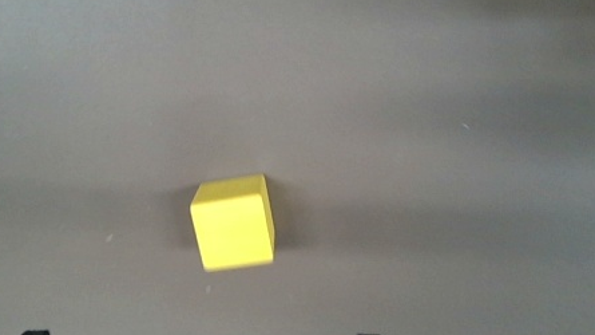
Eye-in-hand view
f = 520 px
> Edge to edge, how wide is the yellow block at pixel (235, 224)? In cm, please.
5.4
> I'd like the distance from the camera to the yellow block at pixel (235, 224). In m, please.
0.355
